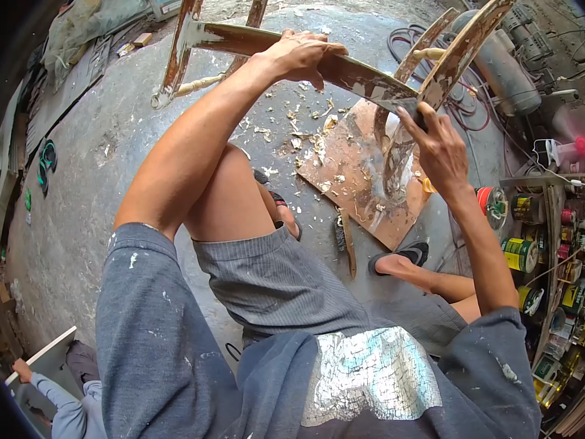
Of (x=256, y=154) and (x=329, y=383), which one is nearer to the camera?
(x=329, y=383)

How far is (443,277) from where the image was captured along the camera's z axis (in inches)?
19.49

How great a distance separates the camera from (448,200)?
0.286 m

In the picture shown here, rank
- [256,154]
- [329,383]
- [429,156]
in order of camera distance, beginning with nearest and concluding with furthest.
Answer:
[329,383], [429,156], [256,154]

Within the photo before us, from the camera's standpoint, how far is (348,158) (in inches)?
27.87

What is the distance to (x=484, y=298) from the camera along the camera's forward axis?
23.7 cm

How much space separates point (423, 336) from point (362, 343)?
7.89 inches

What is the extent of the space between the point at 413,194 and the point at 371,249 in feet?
0.844

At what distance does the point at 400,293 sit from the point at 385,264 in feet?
0.643

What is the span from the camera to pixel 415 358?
20.5 centimetres

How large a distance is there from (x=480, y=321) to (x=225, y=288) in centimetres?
38.3

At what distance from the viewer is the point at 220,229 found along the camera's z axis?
0.793ft

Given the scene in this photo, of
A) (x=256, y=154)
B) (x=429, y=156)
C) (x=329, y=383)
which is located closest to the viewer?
(x=329, y=383)

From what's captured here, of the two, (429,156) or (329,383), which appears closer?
(329,383)

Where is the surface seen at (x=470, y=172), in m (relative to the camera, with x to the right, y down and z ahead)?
(0.812, -0.226, 0.777)

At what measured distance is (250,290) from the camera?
285 mm

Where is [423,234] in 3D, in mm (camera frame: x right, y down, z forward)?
(511, 57, 772)

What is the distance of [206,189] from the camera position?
0.224m

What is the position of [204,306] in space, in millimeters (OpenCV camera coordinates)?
(-326, 313, 729)

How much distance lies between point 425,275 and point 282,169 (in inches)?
21.69

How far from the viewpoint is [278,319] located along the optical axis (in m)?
0.309

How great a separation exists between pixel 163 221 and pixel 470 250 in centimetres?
39.8
